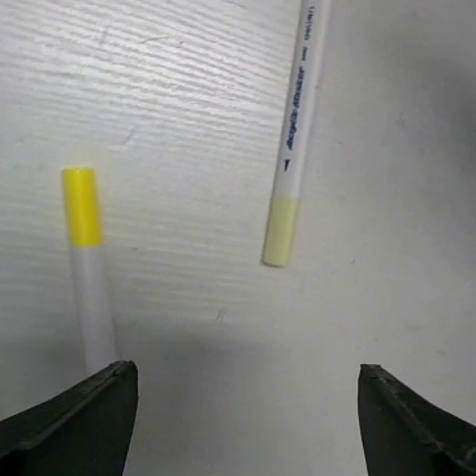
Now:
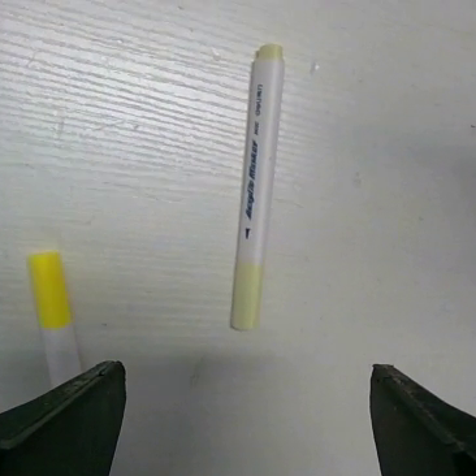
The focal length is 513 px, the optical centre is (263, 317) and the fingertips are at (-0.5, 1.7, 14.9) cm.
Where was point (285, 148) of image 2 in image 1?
[331, 79]
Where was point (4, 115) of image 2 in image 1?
[46, 18]
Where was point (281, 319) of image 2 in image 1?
[313, 260]
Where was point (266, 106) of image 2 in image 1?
[316, 30]
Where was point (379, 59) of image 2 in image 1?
out of view
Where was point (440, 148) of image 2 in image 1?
out of view
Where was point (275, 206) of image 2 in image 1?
[316, 139]
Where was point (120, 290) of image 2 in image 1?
[153, 215]
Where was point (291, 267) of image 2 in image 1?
[328, 205]
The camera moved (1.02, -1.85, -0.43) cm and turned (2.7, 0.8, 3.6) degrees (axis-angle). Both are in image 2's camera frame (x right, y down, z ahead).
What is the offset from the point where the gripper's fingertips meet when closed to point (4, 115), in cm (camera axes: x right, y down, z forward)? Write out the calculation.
Same point in image 1: (46, 18)
Lens distortion: small
Corrected for the turn = (46, 18) rotated by (-2.7, -0.8, -3.6) degrees = (26, 62)
Shift in y = 62 - 115 = -53 px
Pixels from centre = 62 - 317 = -255 px
Depth = (focal length * move down - pixels from centre * move ahead) / shift = (513 * (-1.85) - (-255) * (-0.43)) / (-53) = (-949.05 - 109.65) / (-53) = -1058.7 / (-53) = 20.0 cm
Right of the camera: about -10.2 cm
Down from the camera: about -8.0 cm
From the fingertips = (right, down, depth) - fingertips = (-10.2, -8.0, 20.0) - (-0.5, 1.7, 14.9) = (-9.7, -9.7, 5.1) cm
Would the fingertips close on that exact spot? no
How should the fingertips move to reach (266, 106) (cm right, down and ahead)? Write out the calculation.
Same point in image 1: (316, 30)
Lens distortion: small
Corrected for the turn = (316, 30) rotated by (-2.7, -0.8, -3.6) degrees = (291, 59)
Shift in y = 59 - 106 = -47 px
Pixels from centre = 59 - 317 = -258 px
Depth = (focal length * move down - pixels from centre * move ahead) / shift = (513 * (-1.85) - (-258) * (-0.43)) / (-47) = (-949.05 - 110.94) / (-47) = -1059.99 / (-47) = 22.6 cm
Right of the camera = (x - centre x) * depth / focal length = (266 - 263) * 22.6 / 513 = 0.1 cm
Down from the camera = (y - centre y) * depth / focal length = (106 - 317) * 22.6 / 513 = -9.3 cm
From the fingertips = (right, down, depth) - fingertips = (0.1, -9.3, 22.6) - (-0.5, 1.7, 14.9) = (0.6, -11.0, 7.7) cm
Would the fingertips close on that exact spot? no
